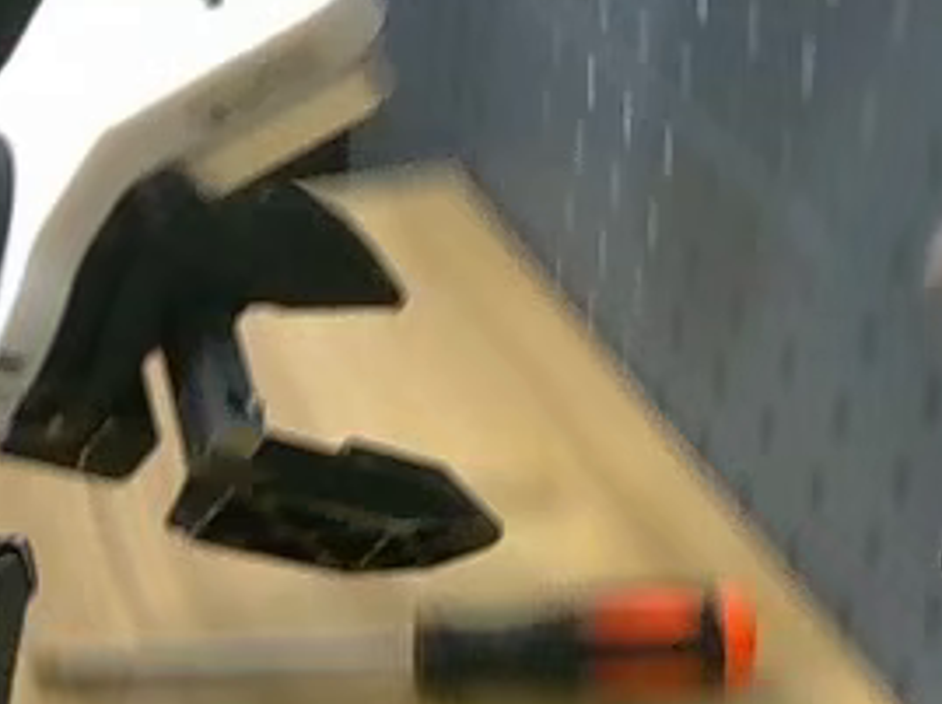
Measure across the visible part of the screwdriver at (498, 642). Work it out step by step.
Physical size ≈ 15.5 cm
Opposite edges: (166, 642), (754, 642)
Apparent size = 754 − 166 = 588 px
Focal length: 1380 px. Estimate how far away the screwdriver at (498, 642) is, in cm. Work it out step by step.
Distance = focal length × physical size / apparent size = 1380 × 15.5 / 588 = 36.4 cm
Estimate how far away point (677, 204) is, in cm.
43.8
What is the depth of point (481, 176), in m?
0.575
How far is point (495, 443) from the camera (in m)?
0.433
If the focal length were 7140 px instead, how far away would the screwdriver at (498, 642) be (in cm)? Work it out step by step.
Distance = focal length × physical size / apparent size = 7140 × 15.5 / 588 = 188.2 cm
